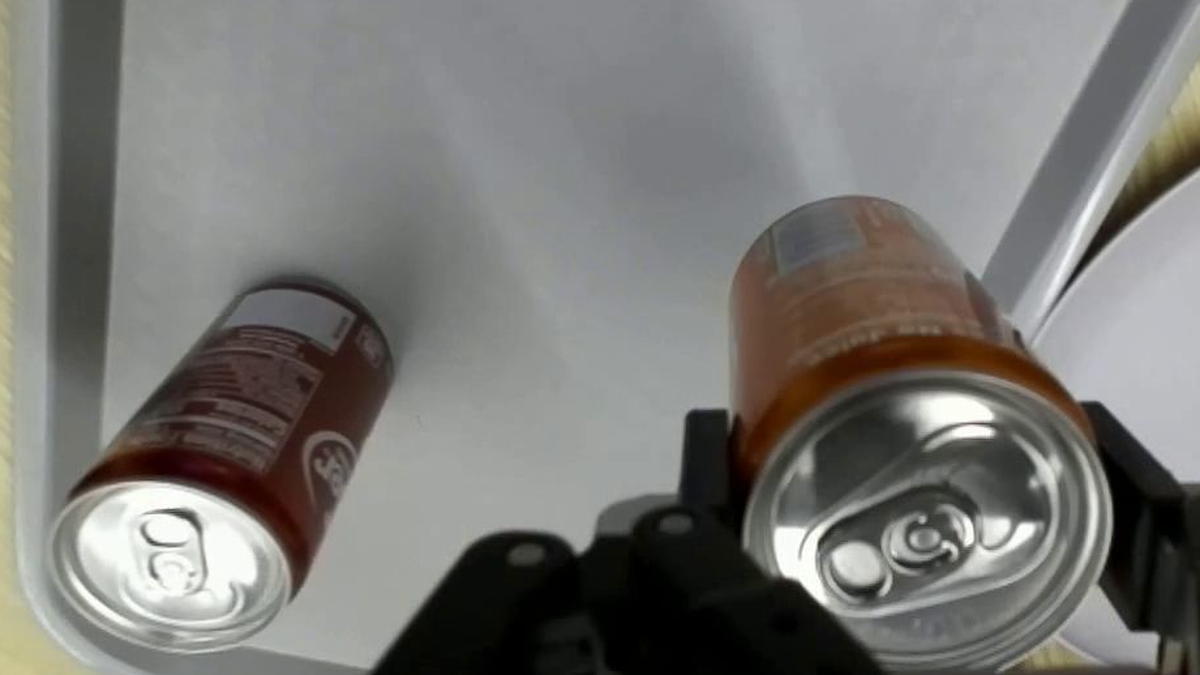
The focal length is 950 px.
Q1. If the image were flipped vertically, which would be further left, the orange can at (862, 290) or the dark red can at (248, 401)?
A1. The dark red can.

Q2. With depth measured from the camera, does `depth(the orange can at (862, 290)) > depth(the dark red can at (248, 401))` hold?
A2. No.

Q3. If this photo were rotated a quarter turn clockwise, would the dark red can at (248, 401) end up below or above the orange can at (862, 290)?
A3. Above.

